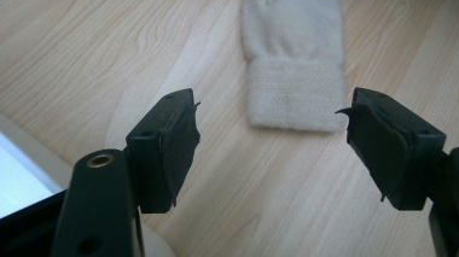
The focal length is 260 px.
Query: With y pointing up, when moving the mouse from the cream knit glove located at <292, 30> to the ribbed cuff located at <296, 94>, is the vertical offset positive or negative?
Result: Negative.
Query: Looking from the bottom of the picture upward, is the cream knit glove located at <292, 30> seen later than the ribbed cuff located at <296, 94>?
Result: Yes.
